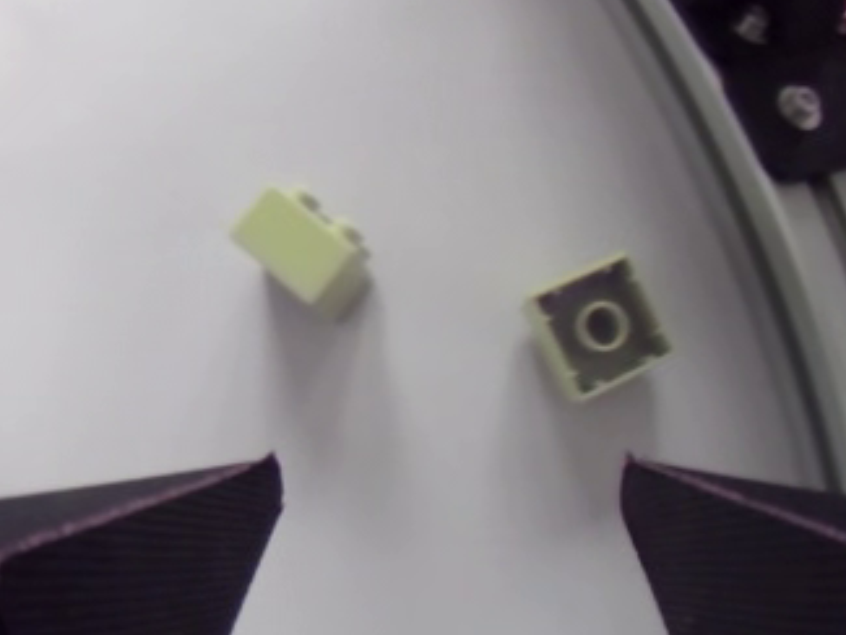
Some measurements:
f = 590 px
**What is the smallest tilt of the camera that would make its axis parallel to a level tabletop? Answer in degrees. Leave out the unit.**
80

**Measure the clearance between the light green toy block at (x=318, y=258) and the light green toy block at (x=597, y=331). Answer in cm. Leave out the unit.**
4

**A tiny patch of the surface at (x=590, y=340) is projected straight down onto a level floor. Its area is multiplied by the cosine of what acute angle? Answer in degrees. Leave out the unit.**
6

